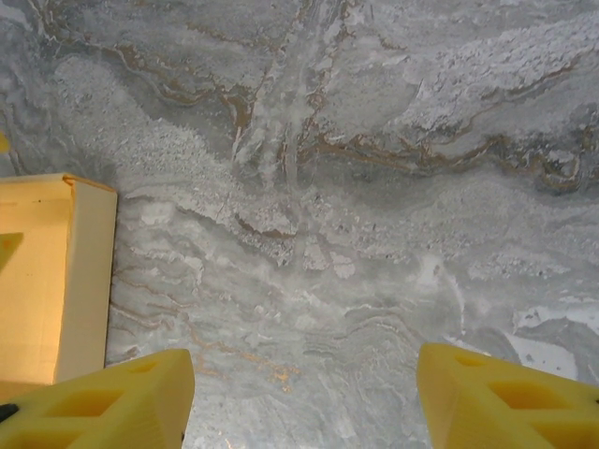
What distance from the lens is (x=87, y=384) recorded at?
2.85 inches

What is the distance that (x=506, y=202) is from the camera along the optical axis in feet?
0.636

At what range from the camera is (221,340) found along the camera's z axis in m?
0.216

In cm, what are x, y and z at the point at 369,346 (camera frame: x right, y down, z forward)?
(3.7, 6.6, 19.8)

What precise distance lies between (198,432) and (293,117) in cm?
19.6

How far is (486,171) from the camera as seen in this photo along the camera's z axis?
0.199 m

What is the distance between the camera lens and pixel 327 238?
21.2cm

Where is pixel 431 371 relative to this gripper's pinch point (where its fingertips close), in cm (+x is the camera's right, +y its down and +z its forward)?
(3.0, -0.1, -0.9)

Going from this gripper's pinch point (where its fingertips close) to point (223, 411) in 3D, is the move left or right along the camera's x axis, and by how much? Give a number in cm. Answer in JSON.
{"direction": "left", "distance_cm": 4.6}

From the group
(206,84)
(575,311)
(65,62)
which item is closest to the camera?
(575,311)

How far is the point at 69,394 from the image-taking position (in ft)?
0.228

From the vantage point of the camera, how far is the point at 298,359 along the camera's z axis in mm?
205

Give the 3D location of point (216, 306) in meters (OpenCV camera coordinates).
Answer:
(-0.051, 0.049, 0.220)

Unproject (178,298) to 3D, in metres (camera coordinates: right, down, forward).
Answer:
(-0.076, 0.046, 0.226)

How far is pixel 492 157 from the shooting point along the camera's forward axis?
19.9 centimetres

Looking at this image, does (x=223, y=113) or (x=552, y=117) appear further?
(x=223, y=113)

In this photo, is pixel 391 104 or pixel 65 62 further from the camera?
pixel 65 62

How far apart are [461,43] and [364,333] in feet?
0.580

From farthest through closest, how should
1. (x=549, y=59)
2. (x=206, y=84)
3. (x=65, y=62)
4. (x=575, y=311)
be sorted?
(x=65, y=62)
(x=206, y=84)
(x=549, y=59)
(x=575, y=311)

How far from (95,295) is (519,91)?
0.273 m

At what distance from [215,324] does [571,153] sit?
218 mm

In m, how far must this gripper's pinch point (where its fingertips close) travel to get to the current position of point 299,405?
0.125

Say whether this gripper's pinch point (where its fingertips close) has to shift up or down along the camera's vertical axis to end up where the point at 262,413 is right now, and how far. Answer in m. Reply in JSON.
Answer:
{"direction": "down", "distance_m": 0.071}

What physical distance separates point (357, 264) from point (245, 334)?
0.251 ft

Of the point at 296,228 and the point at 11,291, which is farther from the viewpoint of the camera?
the point at 11,291

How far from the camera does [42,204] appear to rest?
0.840 ft

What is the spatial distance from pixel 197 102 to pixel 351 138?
0.351ft
